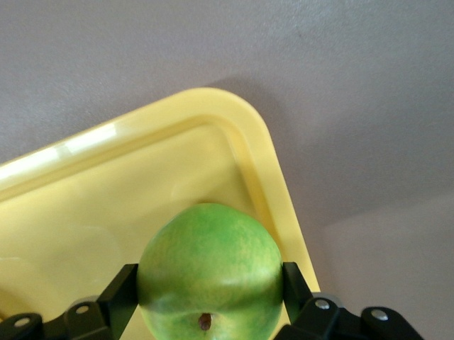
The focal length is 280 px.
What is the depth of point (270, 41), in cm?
16.0
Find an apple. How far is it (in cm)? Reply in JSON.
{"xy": [210, 269], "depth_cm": 12.5}
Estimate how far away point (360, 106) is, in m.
0.173
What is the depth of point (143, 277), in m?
0.135
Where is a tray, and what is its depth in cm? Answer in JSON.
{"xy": [86, 200], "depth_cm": 19.0}
